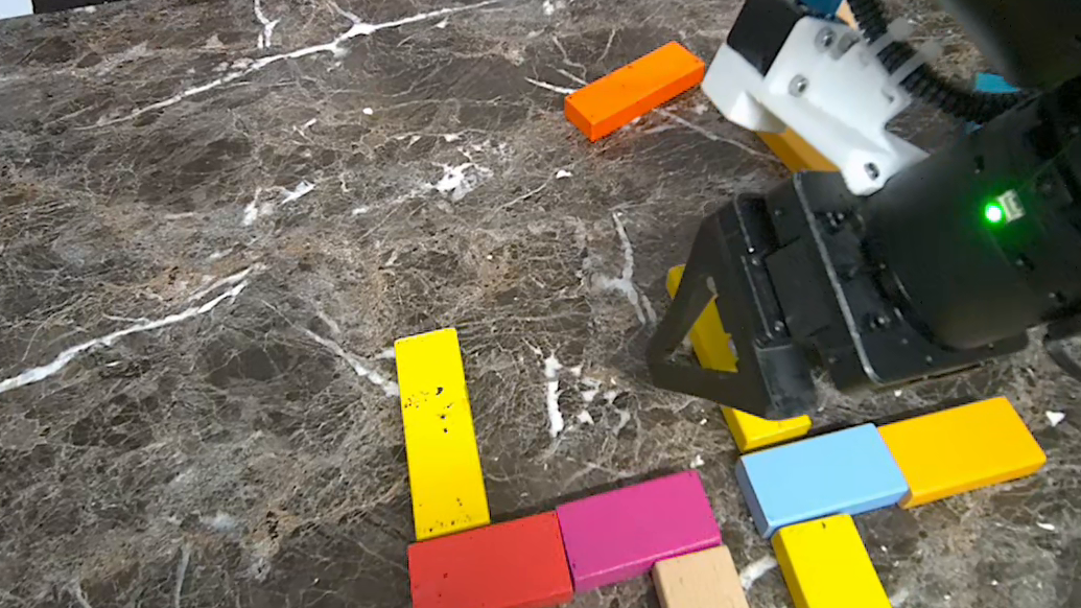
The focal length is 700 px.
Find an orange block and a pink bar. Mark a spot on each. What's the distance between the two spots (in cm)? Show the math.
Orange block: pixel (639, 87), depth: about 43.3 cm
Pink bar: pixel (632, 527), depth: about 27.5 cm
Difference across the image: about 20.1 cm
Depth difference = 43.3 - 27.5 = 15.8 cm
Total distance = sqrt(difference across the image^2 + depth difference^2) = sqrt(20.1^2 + 15.8^2) = 25.6 cm
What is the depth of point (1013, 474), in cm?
29.0
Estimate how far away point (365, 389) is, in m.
0.331
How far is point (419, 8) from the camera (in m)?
0.512
